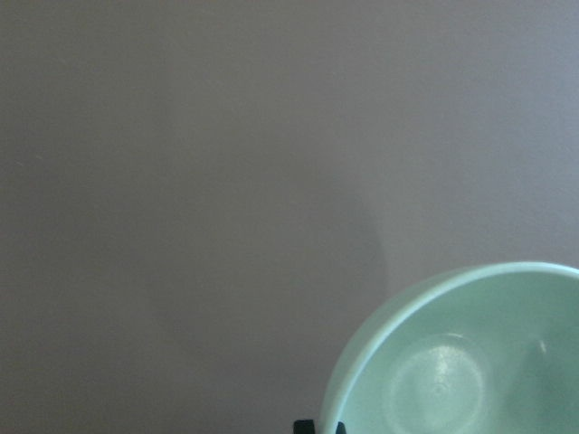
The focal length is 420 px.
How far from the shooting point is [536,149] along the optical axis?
0.914 feet

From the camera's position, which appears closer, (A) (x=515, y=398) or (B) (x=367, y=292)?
(A) (x=515, y=398)

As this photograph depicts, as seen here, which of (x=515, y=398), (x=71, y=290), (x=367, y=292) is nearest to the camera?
(x=515, y=398)

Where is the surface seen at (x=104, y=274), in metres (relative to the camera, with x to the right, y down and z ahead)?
(-0.104, 0.031, 0.235)

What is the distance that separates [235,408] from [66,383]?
95 mm

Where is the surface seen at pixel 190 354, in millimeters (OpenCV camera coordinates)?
(-57, 78, 243)

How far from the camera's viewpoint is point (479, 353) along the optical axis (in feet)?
0.648

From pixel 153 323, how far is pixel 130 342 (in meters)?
0.016

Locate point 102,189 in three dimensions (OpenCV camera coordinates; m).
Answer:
(-0.105, -0.017, 0.235)

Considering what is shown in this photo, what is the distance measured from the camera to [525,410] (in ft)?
0.636

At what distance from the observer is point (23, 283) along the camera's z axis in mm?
229

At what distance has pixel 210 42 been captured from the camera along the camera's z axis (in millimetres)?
244

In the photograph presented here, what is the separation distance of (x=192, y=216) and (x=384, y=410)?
143mm

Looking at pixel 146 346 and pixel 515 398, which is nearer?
pixel 515 398

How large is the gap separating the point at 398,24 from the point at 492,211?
0.133m

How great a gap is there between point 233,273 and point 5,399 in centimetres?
14.0

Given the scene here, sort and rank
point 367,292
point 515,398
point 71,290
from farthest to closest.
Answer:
point 367,292 → point 71,290 → point 515,398

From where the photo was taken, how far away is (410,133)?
0.865ft

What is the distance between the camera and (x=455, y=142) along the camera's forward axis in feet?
0.882

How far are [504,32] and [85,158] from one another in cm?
27.2

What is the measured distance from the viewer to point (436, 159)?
26.7 centimetres

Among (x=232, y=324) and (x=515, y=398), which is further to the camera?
(x=232, y=324)

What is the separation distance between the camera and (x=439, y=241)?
267 millimetres
